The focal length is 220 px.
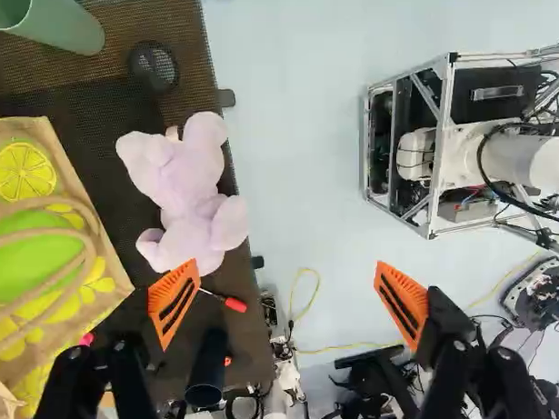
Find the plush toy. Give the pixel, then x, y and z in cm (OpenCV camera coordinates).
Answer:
[193, 187], at (-14.7, -3.7, 38.0)

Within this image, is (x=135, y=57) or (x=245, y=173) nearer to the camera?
(x=135, y=57)

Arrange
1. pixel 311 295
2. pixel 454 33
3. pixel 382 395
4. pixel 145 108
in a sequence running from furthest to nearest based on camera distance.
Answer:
1. pixel 382 395
2. pixel 311 295
3. pixel 454 33
4. pixel 145 108

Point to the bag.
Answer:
(34, 256)

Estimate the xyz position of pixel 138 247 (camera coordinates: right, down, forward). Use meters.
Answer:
(-0.248, 0.068, 0.389)

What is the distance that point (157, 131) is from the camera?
463 millimetres

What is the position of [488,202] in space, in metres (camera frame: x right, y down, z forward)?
(0.804, -0.028, 0.798)

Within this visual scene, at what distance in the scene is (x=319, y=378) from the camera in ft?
5.892

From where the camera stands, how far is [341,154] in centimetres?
119.5

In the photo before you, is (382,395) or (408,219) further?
(382,395)

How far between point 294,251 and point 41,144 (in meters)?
1.152

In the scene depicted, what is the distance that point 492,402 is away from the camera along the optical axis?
88 millimetres

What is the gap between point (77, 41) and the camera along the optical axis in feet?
1.143

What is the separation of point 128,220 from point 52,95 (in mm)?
271

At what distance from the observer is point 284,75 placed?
1.052 meters

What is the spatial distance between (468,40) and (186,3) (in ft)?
4.518

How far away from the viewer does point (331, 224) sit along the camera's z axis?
1.327m

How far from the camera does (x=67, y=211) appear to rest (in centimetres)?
45.1

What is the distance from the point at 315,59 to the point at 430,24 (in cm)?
57.7
